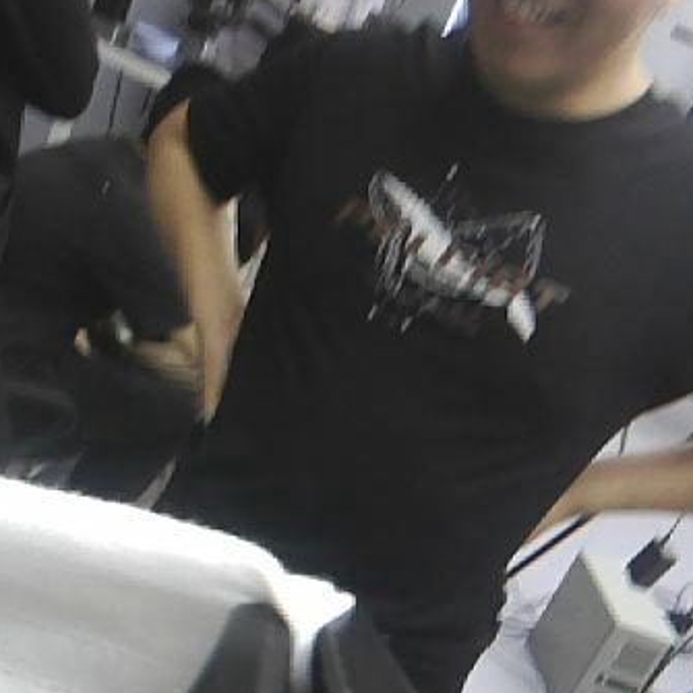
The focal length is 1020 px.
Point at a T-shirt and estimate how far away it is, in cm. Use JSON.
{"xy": [493, 284], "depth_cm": 76.4}
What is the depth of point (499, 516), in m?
0.862
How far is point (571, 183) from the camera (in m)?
0.736
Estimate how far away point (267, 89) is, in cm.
83.8
